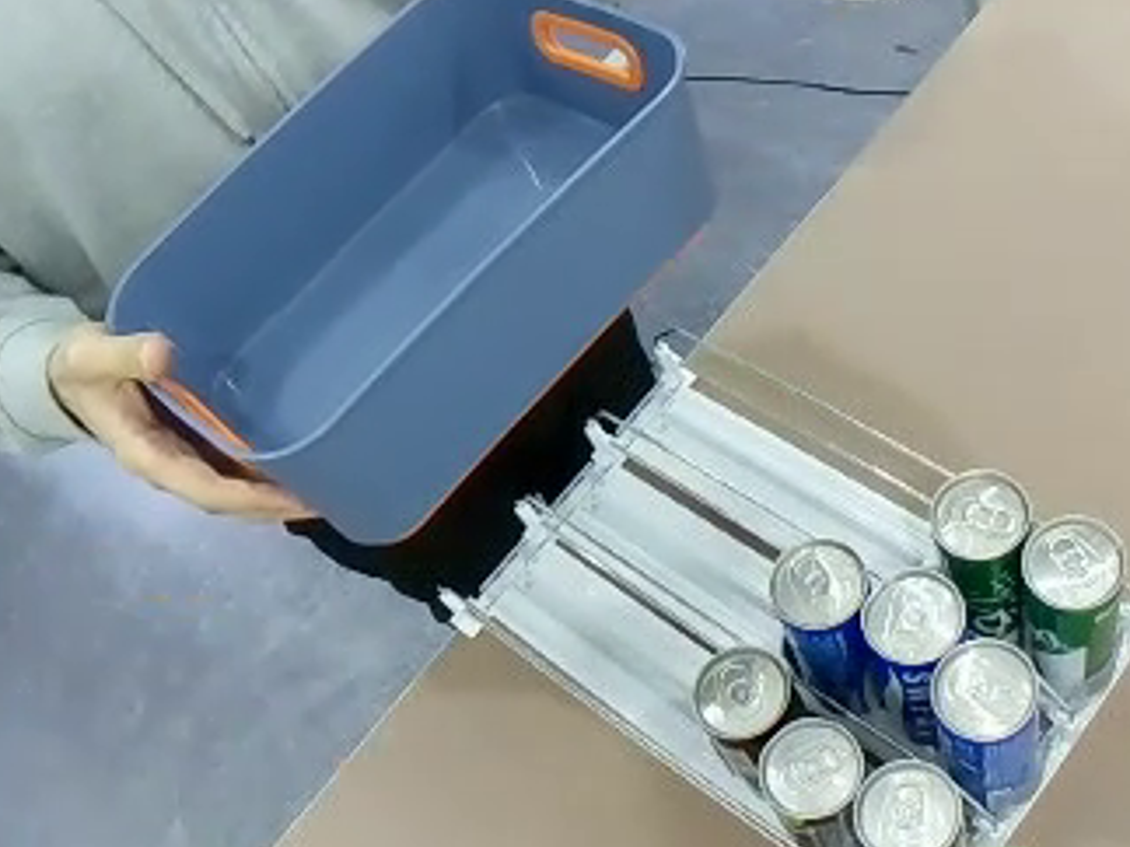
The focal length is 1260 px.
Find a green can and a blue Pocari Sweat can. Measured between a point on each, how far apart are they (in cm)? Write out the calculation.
Green can: at (1075, 554), depth ≈ 59.5 cm
Blue Pocari Sweat can: at (981, 691), depth ≈ 57.7 cm
Gap in the image plane ≈ 8.3 cm
Depth gap = 59.5 - 57.7 = 1.8 cm
Distance = √(gap in the image plane² + depth gap²) = √(8.3² + 1.8²) = 8.5 cm
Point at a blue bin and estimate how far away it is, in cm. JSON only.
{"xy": [397, 271], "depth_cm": 73.4}
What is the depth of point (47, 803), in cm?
195.3
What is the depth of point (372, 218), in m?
0.754
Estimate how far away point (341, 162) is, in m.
0.719
